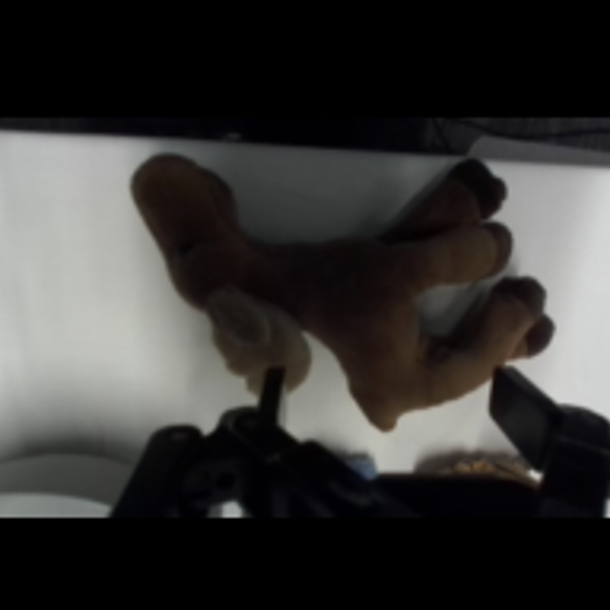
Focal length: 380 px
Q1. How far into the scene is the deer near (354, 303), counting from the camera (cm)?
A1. Roughly 17.6 centimeters.

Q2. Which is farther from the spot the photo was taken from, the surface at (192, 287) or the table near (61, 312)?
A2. Probably the table near (61, 312).

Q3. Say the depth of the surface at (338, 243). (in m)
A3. It's roughly 0.187 meters from the lens.

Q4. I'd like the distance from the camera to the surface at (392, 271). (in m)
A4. It's roughly 0.174 meters from the lens.

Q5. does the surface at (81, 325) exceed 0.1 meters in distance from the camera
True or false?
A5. true

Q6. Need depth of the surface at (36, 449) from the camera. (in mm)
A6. About 221 millimeters.

